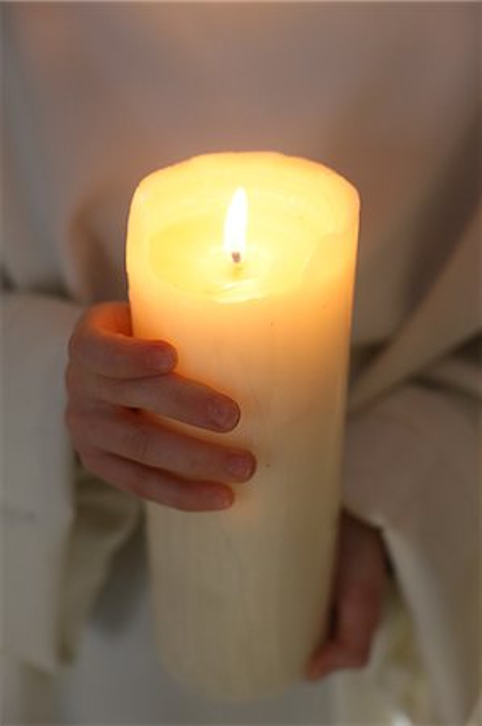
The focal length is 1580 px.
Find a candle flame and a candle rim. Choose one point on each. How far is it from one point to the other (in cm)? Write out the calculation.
Candle flame: pixel (236, 226), depth: about 53.7 cm
Candle rim: pixel (255, 165), depth: about 57.5 cm
Gap in the image plane: about 2.6 cm
Depth gap = 57.5 - 53.7 = 3.8 cm
Straight-line distance = sqrt(gap in the image plane^2 + depth gap^2) = sqrt(2.6^2 + 3.8^2) = 4.6 cm
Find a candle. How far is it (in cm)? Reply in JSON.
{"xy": [287, 384], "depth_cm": 55.1}
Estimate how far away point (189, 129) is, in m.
0.66
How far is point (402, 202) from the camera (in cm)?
68.0
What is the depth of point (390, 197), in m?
0.68
